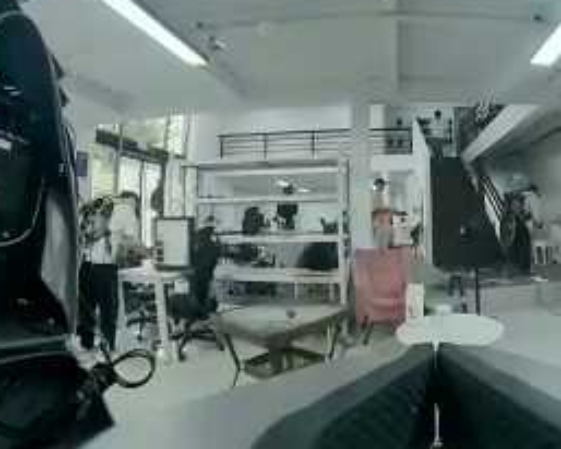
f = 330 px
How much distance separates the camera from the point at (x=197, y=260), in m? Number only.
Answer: 3.28
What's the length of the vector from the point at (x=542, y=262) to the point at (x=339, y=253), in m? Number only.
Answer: 3.71
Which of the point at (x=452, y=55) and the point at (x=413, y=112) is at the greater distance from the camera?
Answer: point at (x=413, y=112)
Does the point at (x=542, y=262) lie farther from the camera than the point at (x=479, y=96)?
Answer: Yes
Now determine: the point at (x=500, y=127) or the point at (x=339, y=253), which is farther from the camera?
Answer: point at (x=500, y=127)
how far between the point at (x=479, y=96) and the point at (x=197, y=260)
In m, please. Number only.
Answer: 3.61
